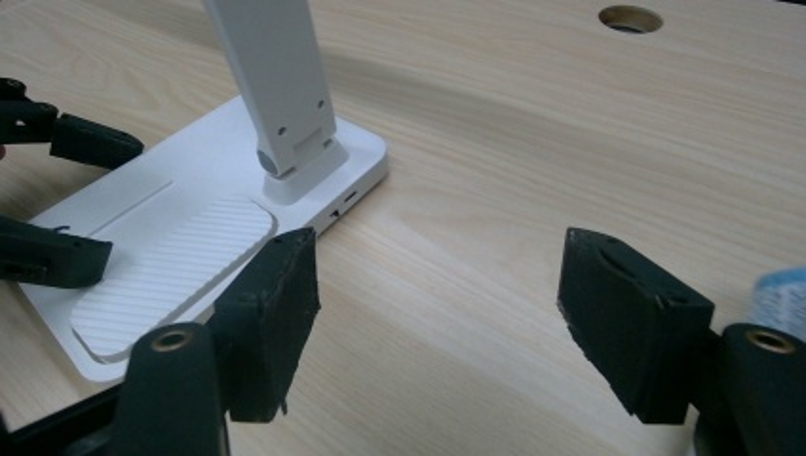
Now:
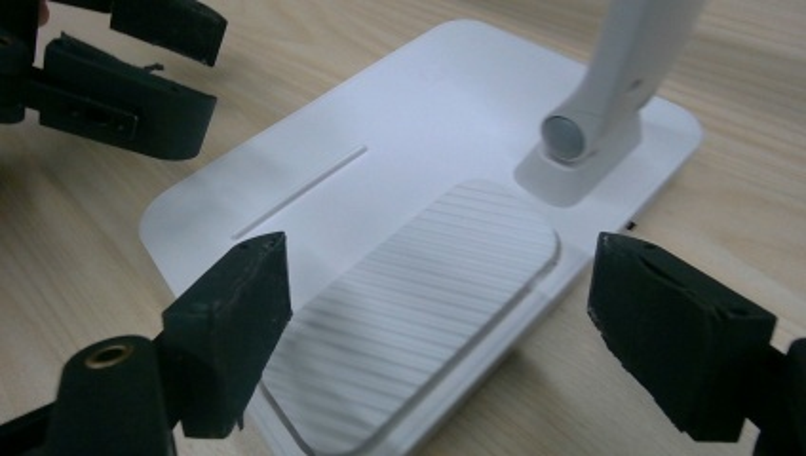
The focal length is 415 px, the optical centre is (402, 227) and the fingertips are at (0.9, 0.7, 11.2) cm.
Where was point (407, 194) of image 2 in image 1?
[191, 207]
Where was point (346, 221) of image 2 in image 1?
[150, 227]
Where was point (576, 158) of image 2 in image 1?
[278, 175]
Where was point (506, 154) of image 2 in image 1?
[262, 177]
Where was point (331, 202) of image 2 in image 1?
[142, 217]
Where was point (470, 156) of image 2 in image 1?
[238, 180]
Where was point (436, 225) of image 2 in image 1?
[200, 223]
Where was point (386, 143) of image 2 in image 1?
[186, 177]
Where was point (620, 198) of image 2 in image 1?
[322, 197]
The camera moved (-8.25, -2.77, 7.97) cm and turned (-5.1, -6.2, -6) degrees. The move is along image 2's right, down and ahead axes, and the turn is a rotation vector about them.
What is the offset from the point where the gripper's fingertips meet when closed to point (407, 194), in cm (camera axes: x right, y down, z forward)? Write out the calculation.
Match in image 1: (191, 207)
Lens distortion: small
Without the rotation = (191, 207) rotated by (5.1, 6.2, 6) degrees = (248, 153)
Shift in x = 248 - 407 = -159 px
Pixels from centre = 248 - 402 = -154 px
Depth = (focal length · move right - pixels from centre · move ahead) / shift = (415 · (-8.25) - (-154) · 7.97) / (-159) = (-3423.75 - (-1227.38)) / (-159) = -2196.37 / (-159) = 13.8 cm
Right of the camera = (x - centre x) · depth / focal length = (407 - 402) · 13.8 / 415 = 0.2 cm
Down from the camera = (y - centre y) · depth / focal length = (194 - 227) · 13.8 / 415 = -1.1 cm
Offset = (right, down, depth) - fingertips = (0.2, -1.1, 13.8) - (0.9, 0.7, 11.2) = (-0.7, -1.8, 2.6) cm
If I closed now, would that point be between the fingertips? no
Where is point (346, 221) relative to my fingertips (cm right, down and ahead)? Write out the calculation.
Match in image 1: (150, 227)
Lens distortion: small
Without the rotation = (150, 227) rotated by (5.1, 6.2, 6) degrees = (210, 168)
Shift in x = 210 - 346 = -136 px
Pixels from centre = 210 - 402 = -192 px
Depth = (focal length · move right - pixels from centre · move ahead) / shift = (415 · (-8.25) - (-192) · 7.97) / (-136) = (-3423.75 - (-1530.24)) / (-136) = -1893.51 / (-136) = 13.9 cm
Right of the camera = (x - centre x) · depth / focal length = (346 - 402) · 13.9 / 415 = -1.9 cm
Down from the camera = (y - centre y) · depth / focal length = (221 - 227) · 13.9 / 415 = -0.2 cm
Offset = (right, down, depth) - fingertips = (-1.9, -0.2, 13.9) - (0.9, 0.7, 11.2) = (-2.8, -0.9, 2.7) cm
If I closed now, would that point be between the fingertips? no
